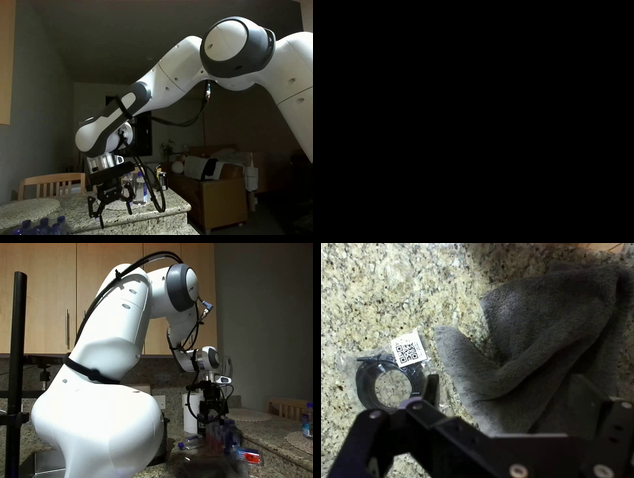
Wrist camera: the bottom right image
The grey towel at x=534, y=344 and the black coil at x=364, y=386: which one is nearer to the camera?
Should be the grey towel.
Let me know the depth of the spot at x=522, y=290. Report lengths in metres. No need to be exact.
The spot at x=522, y=290 sits about 0.37 metres away.
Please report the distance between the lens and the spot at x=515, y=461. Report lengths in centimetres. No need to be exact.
I'd estimate 7 centimetres.
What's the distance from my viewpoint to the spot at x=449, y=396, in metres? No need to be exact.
About 0.44 metres.
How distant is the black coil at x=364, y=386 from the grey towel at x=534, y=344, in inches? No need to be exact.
My estimate is 12 inches.
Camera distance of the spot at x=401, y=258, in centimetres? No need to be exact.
I'd say 40 centimetres.
